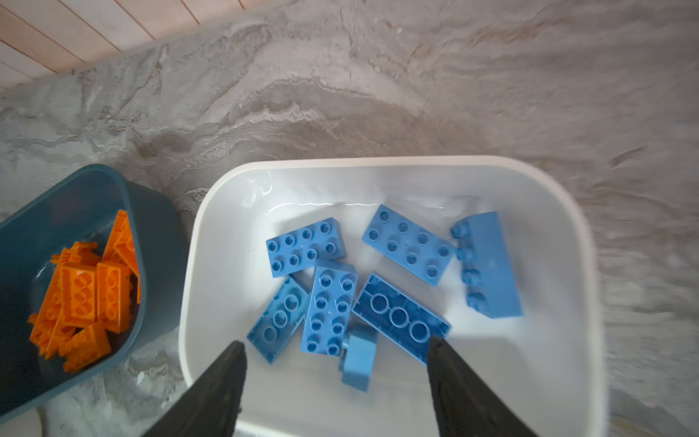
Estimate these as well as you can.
From where this photo was taken, how far away is the spot at pixel <90, 234>? Roughly is fine. Spell it out. Answer: eleven inches
How far is the shallow white plastic tub at <548, 378> away from the blue studded bricks at <406, 244>? Roughly is fine. Spell it out. Answer: four inches
What is the depth value of the shallow white plastic tub at <548, 378>? Roughly is fine. Spell it out. Answer: five inches
am i right that the spot at pixel <198, 102> is further from camera than the blue studded bricks at <406, 244> Answer: yes
